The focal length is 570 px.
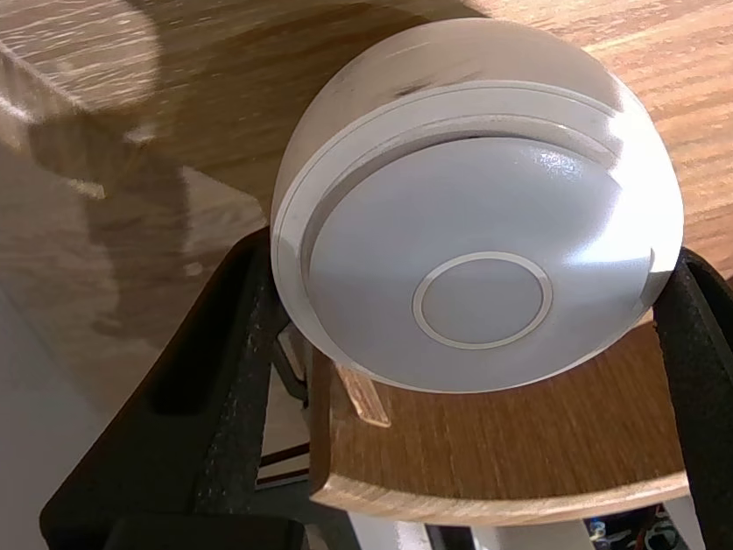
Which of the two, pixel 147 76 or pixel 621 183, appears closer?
pixel 621 183

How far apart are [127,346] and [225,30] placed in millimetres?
1026

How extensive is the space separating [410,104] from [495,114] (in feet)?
0.045

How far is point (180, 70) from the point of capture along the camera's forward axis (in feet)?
0.483

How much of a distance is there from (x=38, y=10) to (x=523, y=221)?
0.118 m

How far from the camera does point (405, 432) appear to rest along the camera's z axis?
0.307 metres

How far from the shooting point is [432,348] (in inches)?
4.65

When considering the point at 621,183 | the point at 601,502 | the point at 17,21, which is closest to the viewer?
the point at 621,183

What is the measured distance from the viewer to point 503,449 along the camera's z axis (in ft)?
1.021

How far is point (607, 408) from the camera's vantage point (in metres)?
0.321

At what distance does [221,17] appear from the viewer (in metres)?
0.140

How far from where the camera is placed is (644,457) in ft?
0.969

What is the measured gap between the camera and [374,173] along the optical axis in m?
0.096

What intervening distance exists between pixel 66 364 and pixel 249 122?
1073 mm

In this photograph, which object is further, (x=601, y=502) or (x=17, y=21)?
(x=601, y=502)

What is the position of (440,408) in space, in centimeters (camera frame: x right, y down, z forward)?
(4.2, 7.6, 32.6)

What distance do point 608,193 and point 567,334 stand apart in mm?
33

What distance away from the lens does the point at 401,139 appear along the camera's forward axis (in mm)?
93

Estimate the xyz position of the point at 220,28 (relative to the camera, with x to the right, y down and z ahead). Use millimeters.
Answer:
(-35, -60, 142)

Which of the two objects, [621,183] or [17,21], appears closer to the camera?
[621,183]

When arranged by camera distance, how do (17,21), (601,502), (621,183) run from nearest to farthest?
1. (621,183)
2. (17,21)
3. (601,502)

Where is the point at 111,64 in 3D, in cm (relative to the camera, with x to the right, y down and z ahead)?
(-6.1, -5.1, 14.5)

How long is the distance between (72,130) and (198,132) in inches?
1.18
